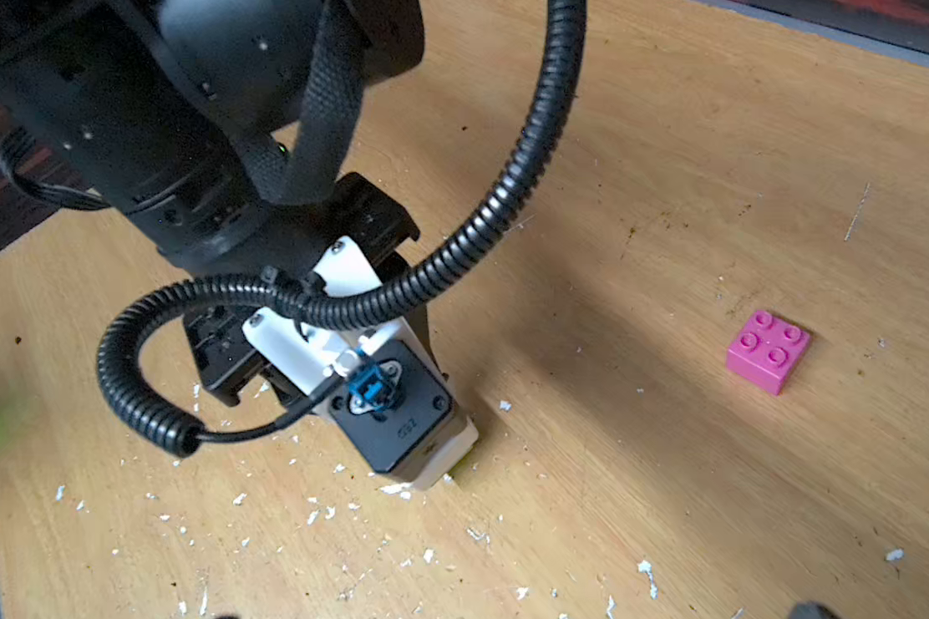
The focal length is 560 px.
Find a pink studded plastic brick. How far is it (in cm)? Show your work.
Position in the image: (772, 344)
Edge pixels: (749, 380), (783, 320)
Size in the image = sqrt((783 - 749)^2 + (380 - 320)^2) = 69 px
Real size ≈ 3.6 cm
Depth = focal length * real size / size in the image = 560 * 3.6 / 69 = 29.2 cm
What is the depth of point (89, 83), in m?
0.156
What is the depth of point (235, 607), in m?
0.318
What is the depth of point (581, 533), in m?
0.294
